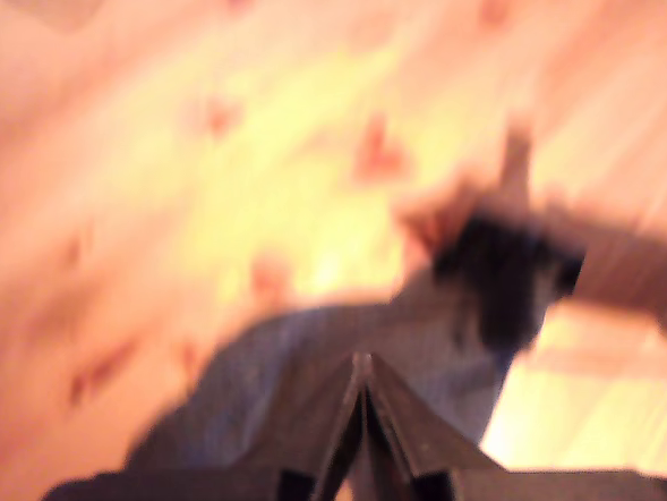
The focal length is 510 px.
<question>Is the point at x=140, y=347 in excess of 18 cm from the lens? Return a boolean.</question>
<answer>true</answer>
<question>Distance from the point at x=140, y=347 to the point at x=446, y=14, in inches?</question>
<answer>15.4 in</answer>
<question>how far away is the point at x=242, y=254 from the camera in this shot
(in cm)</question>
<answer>36.6 cm</answer>
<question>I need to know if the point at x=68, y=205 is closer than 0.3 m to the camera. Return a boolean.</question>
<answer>false</answer>
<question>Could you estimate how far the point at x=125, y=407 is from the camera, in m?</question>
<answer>0.318 m</answer>
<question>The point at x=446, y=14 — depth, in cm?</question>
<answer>48.1 cm</answer>
